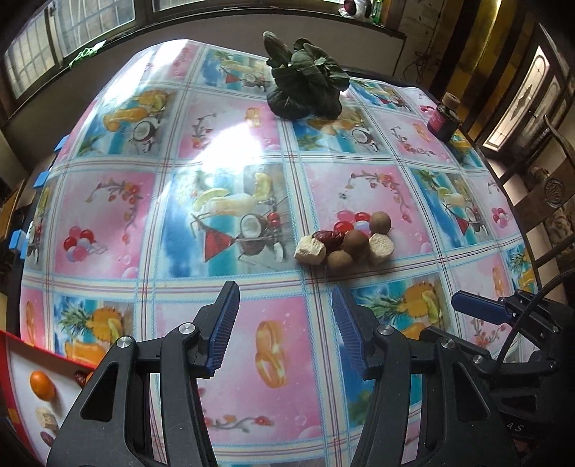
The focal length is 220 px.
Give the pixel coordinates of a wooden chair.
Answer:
(553, 200)

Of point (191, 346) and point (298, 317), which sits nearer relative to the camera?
point (191, 346)

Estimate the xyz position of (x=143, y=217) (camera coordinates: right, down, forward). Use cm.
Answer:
(-14.8, -1.8, 19.8)

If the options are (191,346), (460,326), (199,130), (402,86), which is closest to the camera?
(191,346)

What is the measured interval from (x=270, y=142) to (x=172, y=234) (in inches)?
6.29

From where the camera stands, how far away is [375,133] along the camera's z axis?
289 mm

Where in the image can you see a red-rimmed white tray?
(21, 363)

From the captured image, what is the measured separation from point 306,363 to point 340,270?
0.08m

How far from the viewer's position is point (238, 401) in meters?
0.13

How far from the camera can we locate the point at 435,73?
2.823ft

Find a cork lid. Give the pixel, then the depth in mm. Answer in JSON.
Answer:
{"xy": [450, 100], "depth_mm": 255}

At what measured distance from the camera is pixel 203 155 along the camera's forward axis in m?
0.24

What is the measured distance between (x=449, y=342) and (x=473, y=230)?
261 millimetres

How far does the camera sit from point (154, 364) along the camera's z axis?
6.2 cm

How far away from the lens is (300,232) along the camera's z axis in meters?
0.20

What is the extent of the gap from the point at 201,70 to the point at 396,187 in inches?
13.83

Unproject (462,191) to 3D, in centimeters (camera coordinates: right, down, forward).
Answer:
(27.6, -6.7, 25.7)

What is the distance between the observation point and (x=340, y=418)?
0.417ft

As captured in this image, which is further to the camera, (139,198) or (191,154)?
(191,154)

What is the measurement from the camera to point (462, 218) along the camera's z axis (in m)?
0.23
